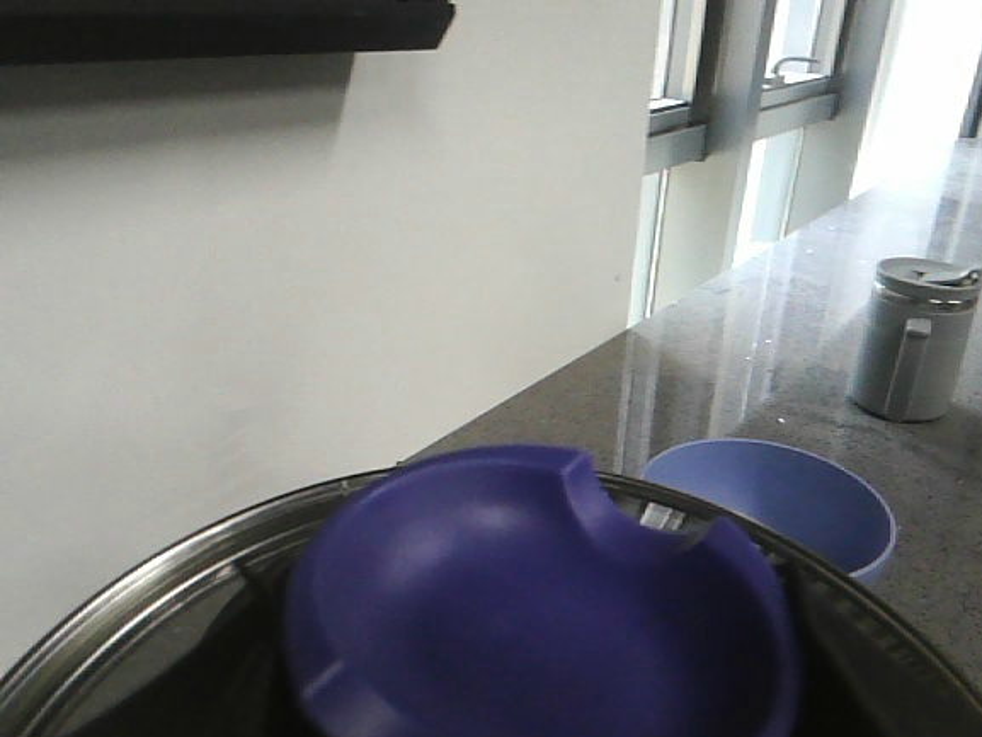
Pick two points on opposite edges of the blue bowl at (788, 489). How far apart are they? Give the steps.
True size: about 13.8 cm
Opposite edges: (683, 444), (894, 544)
Size in the image = sqrt((894 - 683)^2 + (544 - 444)^2) = 233 px
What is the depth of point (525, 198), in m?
0.650
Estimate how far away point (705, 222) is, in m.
1.683
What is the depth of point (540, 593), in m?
0.111
